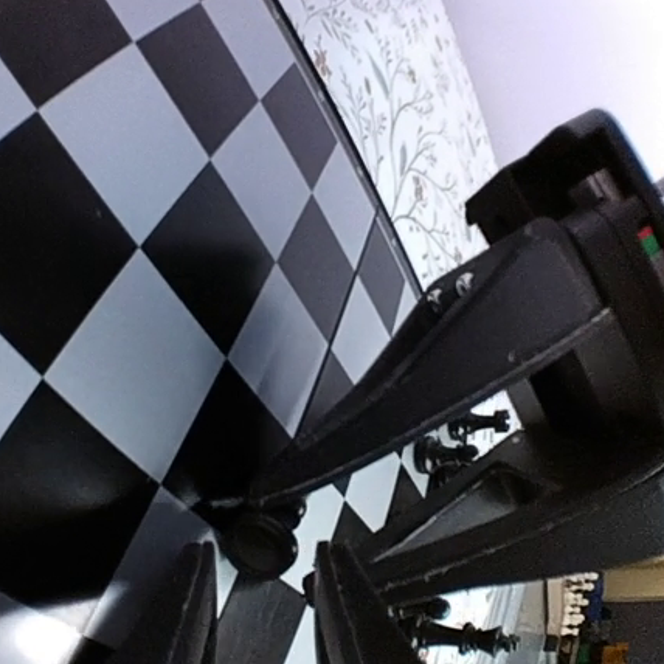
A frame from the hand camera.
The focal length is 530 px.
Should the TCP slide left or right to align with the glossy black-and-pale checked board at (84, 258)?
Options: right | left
left
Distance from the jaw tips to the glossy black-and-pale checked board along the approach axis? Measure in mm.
19 millimeters
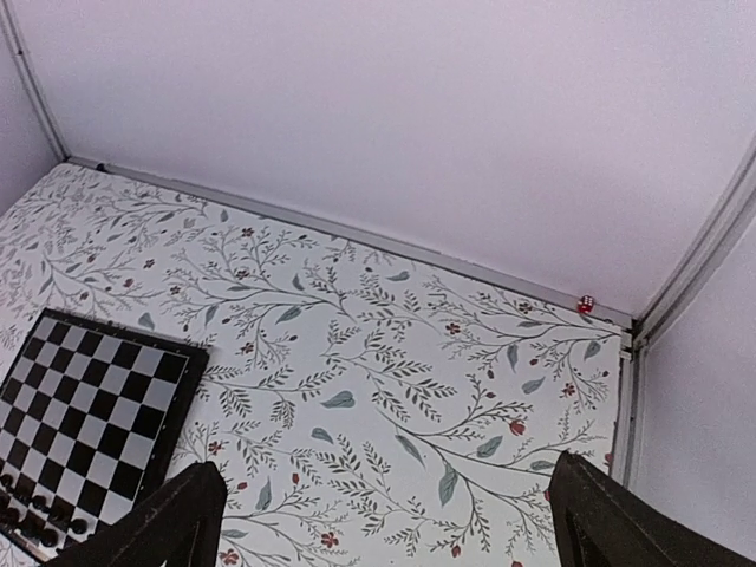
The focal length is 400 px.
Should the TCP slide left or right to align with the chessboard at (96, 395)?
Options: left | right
left
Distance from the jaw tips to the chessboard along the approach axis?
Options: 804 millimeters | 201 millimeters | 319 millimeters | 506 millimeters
201 millimeters
